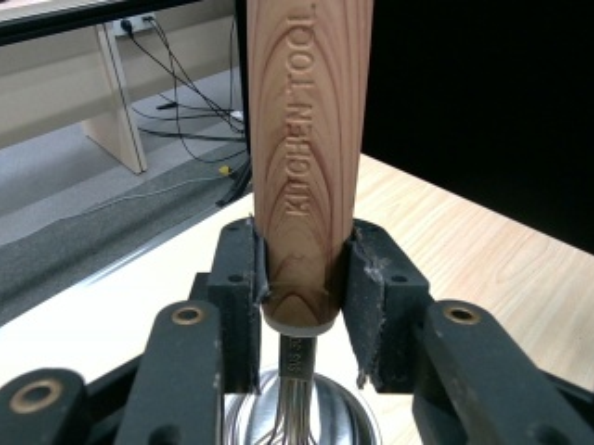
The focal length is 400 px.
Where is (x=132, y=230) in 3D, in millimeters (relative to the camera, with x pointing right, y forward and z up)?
(-645, 1529, -33)

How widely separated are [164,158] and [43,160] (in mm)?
599

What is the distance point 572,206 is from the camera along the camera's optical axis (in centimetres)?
86.7

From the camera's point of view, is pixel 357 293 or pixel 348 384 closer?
pixel 357 293

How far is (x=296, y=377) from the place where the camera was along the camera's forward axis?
0.103m

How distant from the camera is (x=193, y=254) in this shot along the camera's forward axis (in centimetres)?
52.4

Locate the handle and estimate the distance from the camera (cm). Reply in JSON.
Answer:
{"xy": [310, 156], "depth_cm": 8.8}

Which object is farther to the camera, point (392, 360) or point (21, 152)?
point (21, 152)

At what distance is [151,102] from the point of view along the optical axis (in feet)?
7.542

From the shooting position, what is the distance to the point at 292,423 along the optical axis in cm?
10.5

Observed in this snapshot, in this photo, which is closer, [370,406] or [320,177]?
[320,177]

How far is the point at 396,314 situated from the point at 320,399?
0.328 meters

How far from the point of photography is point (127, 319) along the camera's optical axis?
440 millimetres

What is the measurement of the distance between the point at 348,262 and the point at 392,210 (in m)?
0.518

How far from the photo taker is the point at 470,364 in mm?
61

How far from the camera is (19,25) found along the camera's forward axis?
0.843 m

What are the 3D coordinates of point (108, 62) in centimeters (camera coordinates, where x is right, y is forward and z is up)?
(-70.4, 144.2, 60.1)

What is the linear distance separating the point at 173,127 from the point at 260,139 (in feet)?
7.267
